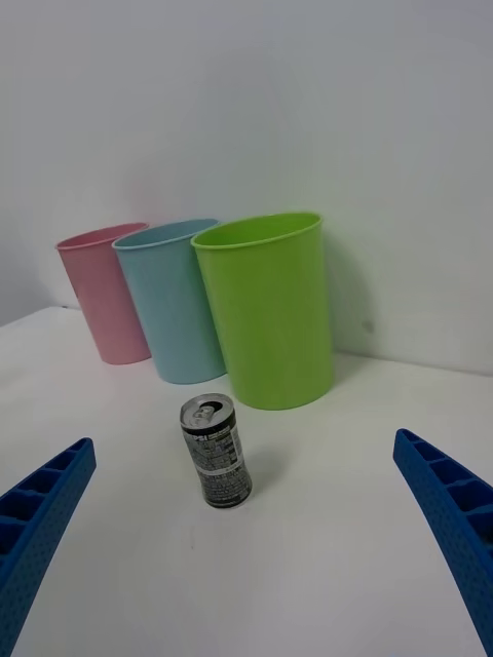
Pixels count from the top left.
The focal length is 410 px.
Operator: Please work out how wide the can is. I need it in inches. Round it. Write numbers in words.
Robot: Two inches
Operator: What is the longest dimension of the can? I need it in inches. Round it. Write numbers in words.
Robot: Four inches
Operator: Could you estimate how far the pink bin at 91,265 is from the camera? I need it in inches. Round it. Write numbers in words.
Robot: Twenty-five inches
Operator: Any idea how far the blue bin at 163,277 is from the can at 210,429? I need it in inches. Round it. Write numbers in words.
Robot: Ten inches
